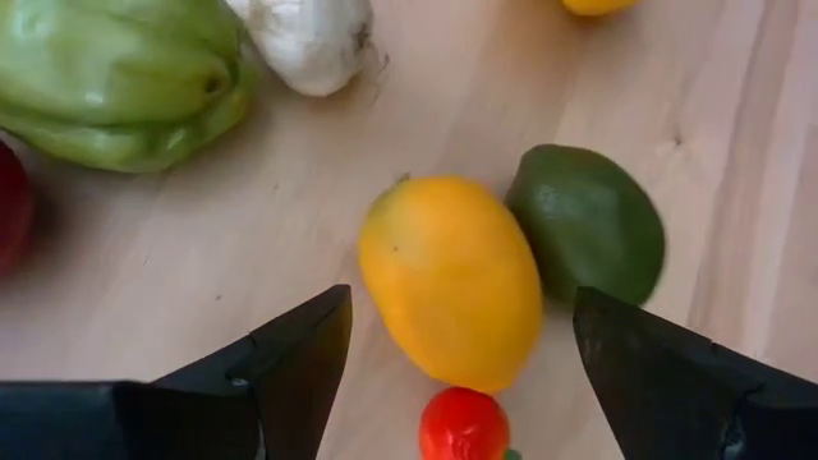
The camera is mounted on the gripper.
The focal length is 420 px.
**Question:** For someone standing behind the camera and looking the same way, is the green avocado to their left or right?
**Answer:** right

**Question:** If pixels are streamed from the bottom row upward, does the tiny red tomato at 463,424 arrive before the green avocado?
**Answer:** yes

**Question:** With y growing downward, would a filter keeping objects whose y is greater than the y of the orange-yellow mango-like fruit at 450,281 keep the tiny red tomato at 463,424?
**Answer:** yes

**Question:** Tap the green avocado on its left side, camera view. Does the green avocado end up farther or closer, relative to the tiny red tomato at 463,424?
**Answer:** farther

